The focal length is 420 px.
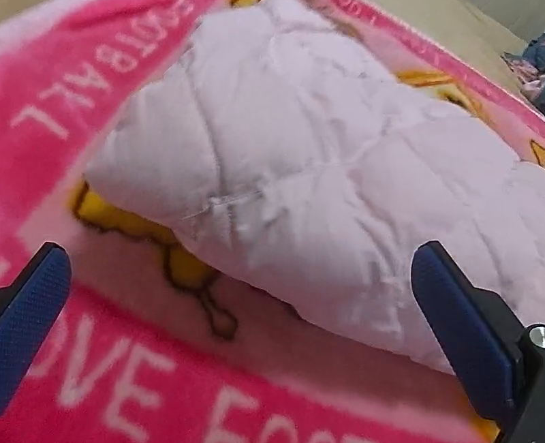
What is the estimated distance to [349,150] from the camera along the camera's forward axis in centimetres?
24.5

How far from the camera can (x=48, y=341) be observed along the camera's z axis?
195mm

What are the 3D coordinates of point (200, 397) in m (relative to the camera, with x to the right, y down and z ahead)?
(-0.037, 0.099, 0.217)

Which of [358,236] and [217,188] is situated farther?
[358,236]

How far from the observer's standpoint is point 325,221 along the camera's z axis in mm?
208

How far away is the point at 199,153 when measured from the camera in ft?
0.614

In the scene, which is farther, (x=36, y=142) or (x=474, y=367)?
(x=36, y=142)

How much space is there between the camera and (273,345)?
0.845ft

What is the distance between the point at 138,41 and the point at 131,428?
36.2cm

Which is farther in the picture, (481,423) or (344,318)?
(481,423)

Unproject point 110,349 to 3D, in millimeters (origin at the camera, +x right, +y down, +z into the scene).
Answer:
(-85, 73, 209)

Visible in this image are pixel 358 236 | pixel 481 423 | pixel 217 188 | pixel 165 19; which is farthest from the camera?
pixel 165 19

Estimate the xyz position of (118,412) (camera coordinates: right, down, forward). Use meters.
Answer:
(-0.075, 0.103, 0.192)

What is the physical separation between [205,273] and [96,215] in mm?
81

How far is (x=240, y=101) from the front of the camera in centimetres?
20.7

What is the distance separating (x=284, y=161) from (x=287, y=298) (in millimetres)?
71

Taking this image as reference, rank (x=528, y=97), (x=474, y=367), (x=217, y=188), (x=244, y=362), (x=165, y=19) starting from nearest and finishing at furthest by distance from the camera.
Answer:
(x=474, y=367)
(x=217, y=188)
(x=244, y=362)
(x=165, y=19)
(x=528, y=97)

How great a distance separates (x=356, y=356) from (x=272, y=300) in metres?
0.072

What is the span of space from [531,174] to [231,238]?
0.324 metres

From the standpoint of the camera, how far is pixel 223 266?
8.10 inches

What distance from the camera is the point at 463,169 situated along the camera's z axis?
274 millimetres

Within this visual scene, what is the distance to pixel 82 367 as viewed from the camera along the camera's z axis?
0.644 feet

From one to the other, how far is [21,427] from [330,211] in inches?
7.56
